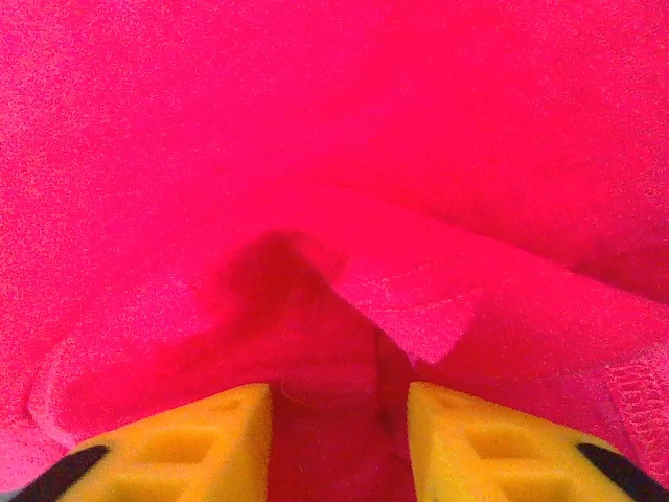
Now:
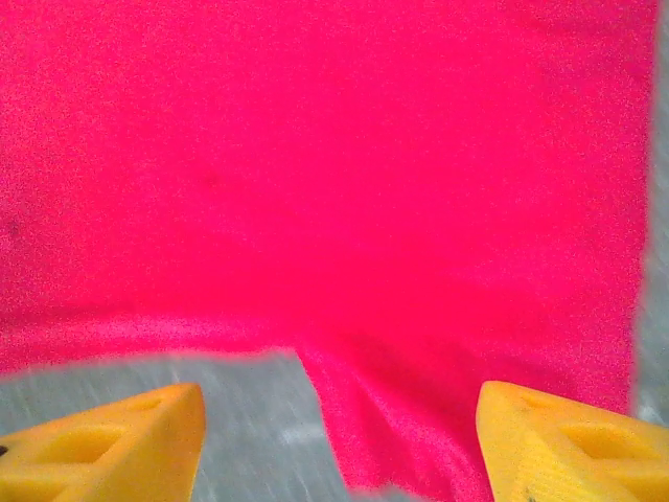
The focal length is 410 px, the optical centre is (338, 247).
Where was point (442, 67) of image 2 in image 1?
[343, 125]
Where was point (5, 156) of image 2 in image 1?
out of view
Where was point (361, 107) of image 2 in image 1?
[196, 230]
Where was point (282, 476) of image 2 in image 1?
out of view
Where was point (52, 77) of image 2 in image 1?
out of view
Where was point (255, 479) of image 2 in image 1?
out of view
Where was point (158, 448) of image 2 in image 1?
on the gripper
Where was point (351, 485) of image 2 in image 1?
out of view
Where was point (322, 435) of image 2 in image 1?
out of view
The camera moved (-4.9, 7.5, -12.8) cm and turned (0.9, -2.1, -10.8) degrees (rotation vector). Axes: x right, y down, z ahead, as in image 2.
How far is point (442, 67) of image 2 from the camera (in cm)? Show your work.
Match in image 1: (343, 125)
Lens distortion: small
Without the rotation = (343, 125) rotated by (-0.9, 2.1, 10.8) degrees = (380, 136)
Parallax in y = 136 - 67 = 69 px
Pixels from centre = 136 - 247 = -111 px
Depth = (focal length * move down - pixels from centre * move ahead) / parallax = (410 * 7.5 - (-111) * (-12.8)) / 69 = (3075 - 1420.8) / 69 = 1654.2 / 69 = 24.0 cm
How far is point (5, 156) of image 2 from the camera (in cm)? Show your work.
Match in image 1: out of view, so can't triangulate
Estimated depth ~ 34.5 cm
